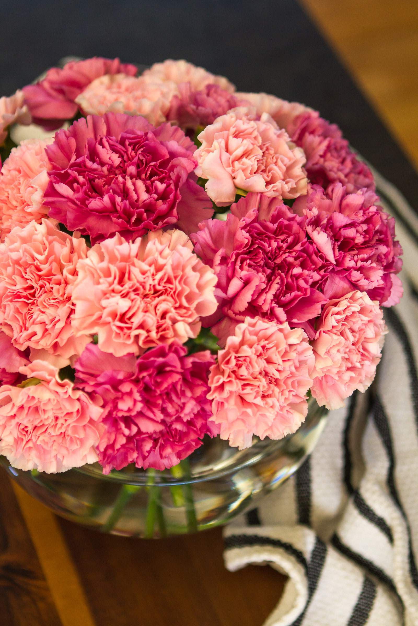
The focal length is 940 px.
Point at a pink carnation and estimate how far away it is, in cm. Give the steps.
Position in the image: (124, 178)
Edge pixels: (52, 169), (203, 190)
Size in the image = sqrt((203 - 52)**2 + (190 - 169)**2) = 152 px
Physical size ~ 7.2 cm
Distance from the camera = focal length * physical size / size in the image = 940 * 7.2 / 152 = 44.5 cm
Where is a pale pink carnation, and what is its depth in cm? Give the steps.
Position in the image: (143, 292)
Edge pixels: (75, 308), (214, 275)
Size in the image = sqrt((214 - 75)**2 + (308 - 275)**2) = 143 px
Physical size ~ 6.5 cm
Distance from the camera = focal length * physical size / size in the image = 940 * 6.5 / 143 = 42.7 cm
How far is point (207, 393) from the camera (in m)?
0.435
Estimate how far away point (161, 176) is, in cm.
44.3
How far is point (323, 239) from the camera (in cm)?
43.8
